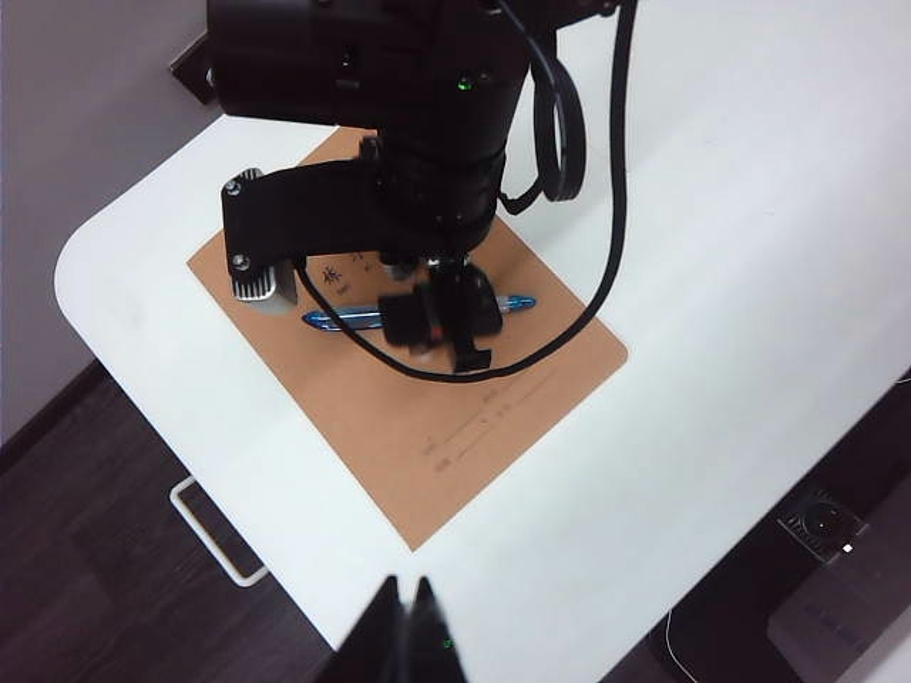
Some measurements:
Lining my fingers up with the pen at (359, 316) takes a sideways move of 6.4 cm to the left.
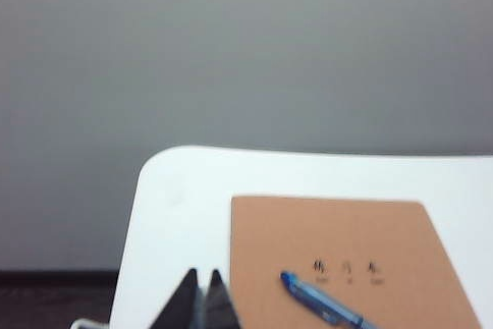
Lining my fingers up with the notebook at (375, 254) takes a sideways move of 11.3 cm to the right.
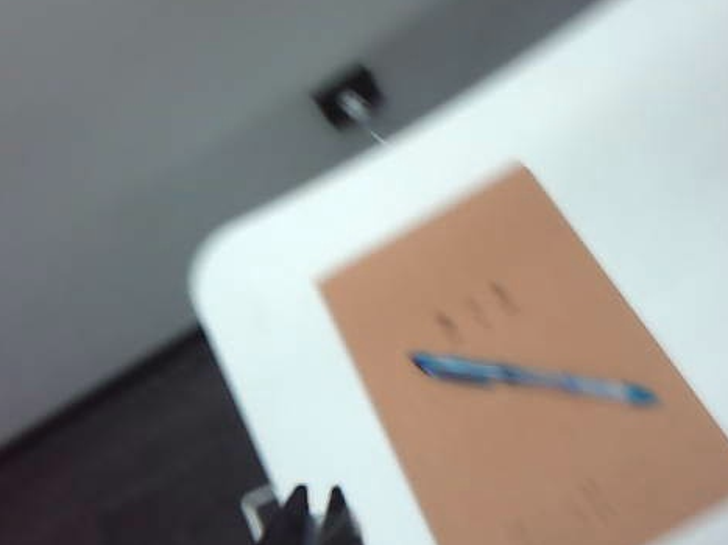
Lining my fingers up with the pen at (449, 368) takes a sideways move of 5.0 cm to the right.
